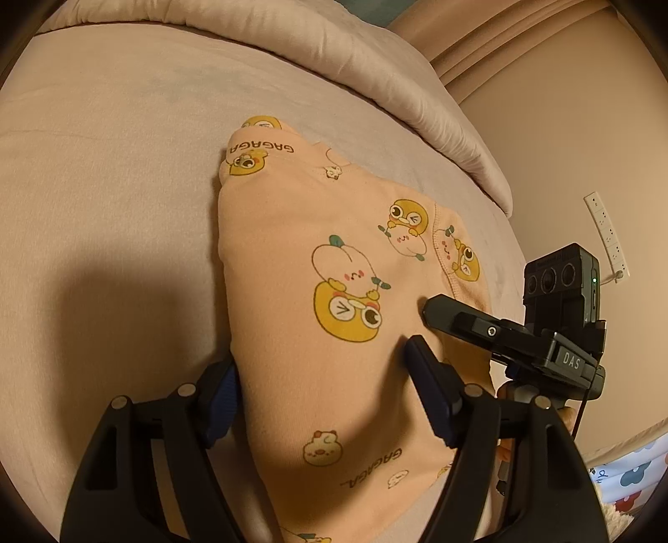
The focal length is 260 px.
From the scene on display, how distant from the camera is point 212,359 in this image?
0.088m

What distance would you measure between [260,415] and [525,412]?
9.2 cm

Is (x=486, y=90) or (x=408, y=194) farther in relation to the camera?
(x=486, y=90)

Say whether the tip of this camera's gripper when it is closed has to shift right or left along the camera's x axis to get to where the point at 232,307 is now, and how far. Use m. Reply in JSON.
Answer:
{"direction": "left", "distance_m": 0.037}

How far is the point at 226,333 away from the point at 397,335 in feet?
0.242

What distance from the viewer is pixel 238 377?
0.085 meters

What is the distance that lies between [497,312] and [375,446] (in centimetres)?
29.3

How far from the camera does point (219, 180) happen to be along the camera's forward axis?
0.119 m

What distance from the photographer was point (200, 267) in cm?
9.8

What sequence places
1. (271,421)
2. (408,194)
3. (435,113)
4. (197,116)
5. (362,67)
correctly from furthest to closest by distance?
1. (435,113)
2. (362,67)
3. (408,194)
4. (197,116)
5. (271,421)

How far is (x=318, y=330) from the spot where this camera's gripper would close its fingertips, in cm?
4.3

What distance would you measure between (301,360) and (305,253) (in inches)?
1.63

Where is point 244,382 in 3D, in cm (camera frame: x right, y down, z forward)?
(-3.2, 3.9, 8.2)

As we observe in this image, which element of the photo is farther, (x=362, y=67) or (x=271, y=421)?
(x=362, y=67)

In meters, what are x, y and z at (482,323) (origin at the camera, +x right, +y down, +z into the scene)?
(0.079, 0.026, 0.119)

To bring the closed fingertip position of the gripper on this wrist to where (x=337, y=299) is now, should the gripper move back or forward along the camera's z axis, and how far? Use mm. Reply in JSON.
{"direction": "back", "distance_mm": 31}

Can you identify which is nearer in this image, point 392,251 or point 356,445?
point 356,445

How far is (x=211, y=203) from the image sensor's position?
111 mm

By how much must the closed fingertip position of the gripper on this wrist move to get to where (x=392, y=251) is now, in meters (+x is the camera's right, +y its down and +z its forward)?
(0.033, -0.047, 0.009)

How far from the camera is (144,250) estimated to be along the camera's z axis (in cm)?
8.4

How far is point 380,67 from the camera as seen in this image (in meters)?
0.255

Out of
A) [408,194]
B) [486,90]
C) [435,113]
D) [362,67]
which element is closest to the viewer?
[408,194]

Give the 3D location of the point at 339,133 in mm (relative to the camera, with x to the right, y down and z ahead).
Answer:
(5, -129, 212)

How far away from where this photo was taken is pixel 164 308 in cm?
8.3

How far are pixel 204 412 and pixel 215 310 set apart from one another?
0.146 feet

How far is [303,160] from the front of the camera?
0.417 ft

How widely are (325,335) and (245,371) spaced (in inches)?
1.24
